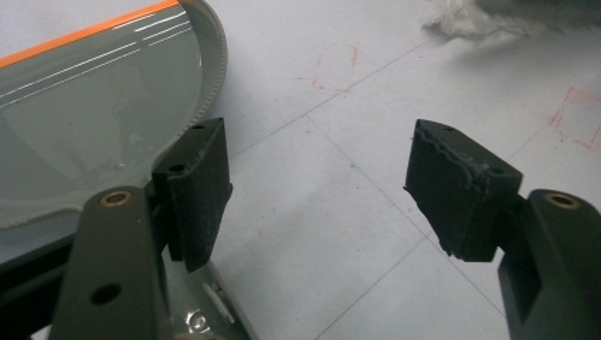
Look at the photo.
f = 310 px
The distance from the camera to the spot at (571,104) is 190 millimeters.
The distance from the camera to the spot at (309,193) is 157 millimeters.
The distance from the camera to the spot at (274,17) is 224 millimeters.
The distance from the camera to the spot at (462,196) is 82 millimeters.
The distance from the camera to the spot at (145,111) is 177 millimeters.
The distance from the camera to the spot at (486,255) is 84 millimeters.
